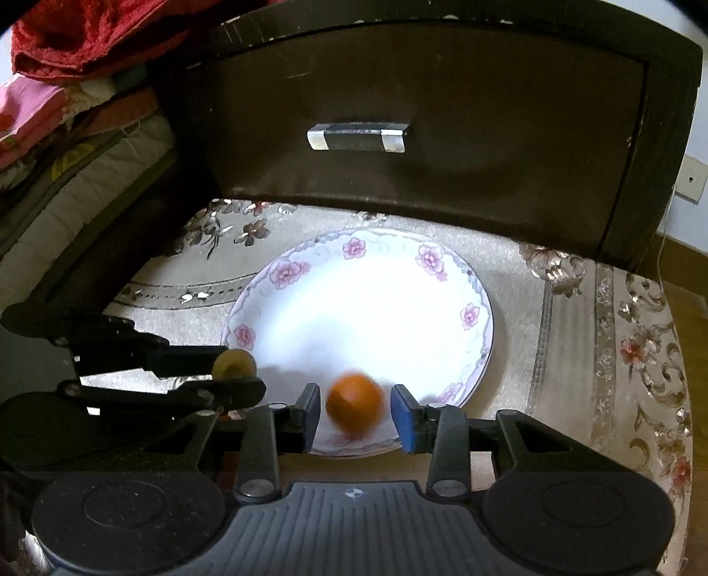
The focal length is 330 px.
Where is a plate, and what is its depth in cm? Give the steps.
Position in the image: (392, 306)
Edges: (262, 400), (469, 266)
Size in pixels = sqrt((469 - 262)^2 + (400 - 266)^2) = 247 px
True size: about 16.6 cm
Distance from the camera = focal length * true size / size in pixels = 330 * 16.6 / 247 = 22.2 cm
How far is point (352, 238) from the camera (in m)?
0.264
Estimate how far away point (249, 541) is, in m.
0.038
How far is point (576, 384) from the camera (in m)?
0.178
